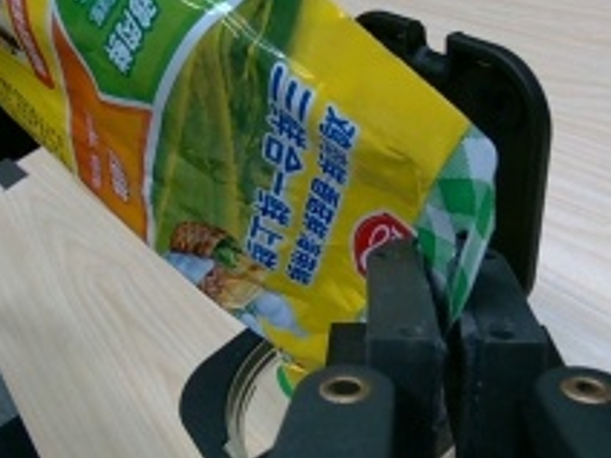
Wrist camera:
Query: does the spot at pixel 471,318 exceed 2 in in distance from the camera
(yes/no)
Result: Yes
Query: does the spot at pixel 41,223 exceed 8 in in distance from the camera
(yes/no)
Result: Yes
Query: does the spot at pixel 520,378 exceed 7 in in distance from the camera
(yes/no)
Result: No
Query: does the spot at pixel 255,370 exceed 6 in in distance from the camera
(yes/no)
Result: Yes
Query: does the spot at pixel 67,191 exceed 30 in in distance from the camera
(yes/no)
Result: No
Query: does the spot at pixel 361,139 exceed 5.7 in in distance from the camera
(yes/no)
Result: No
